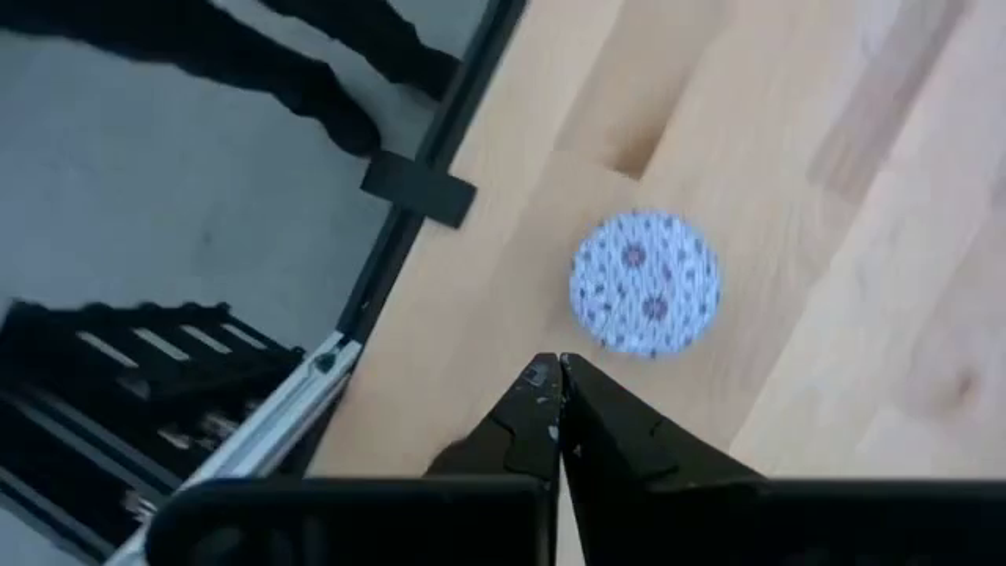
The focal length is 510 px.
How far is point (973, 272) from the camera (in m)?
0.219
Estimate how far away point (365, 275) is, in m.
0.282
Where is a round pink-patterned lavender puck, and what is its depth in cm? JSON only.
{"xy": [645, 280], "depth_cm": 20.9}
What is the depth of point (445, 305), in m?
0.270
